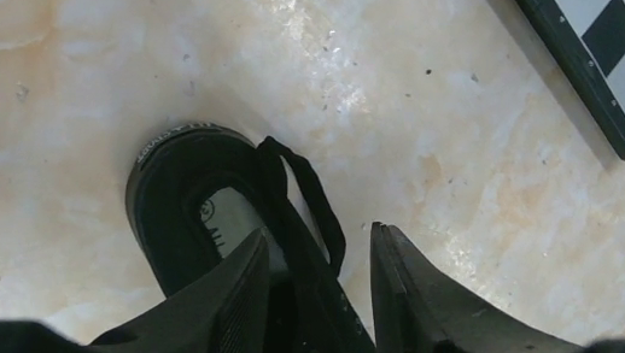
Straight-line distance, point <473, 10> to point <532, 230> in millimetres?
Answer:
Approximately 155 mm.
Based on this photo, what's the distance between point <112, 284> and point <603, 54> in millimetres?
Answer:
Approximately 294 mm.
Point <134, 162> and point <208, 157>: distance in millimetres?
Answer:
Approximately 55 mm.
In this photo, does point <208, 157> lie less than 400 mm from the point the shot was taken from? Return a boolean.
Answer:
True
